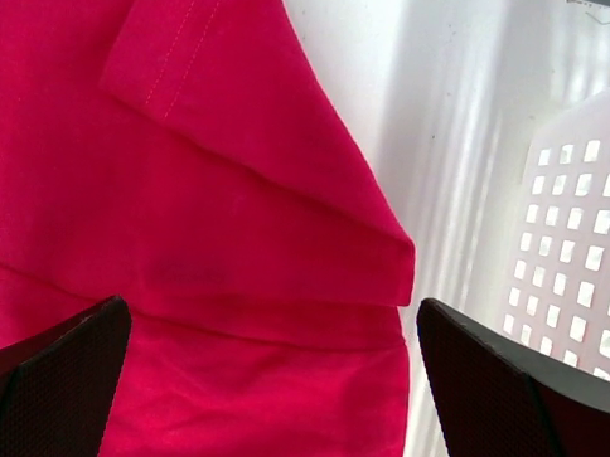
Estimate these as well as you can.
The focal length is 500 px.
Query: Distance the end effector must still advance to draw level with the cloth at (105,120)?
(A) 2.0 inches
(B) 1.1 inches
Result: (A)
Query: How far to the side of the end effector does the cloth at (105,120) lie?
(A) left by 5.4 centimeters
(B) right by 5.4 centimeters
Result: (A)
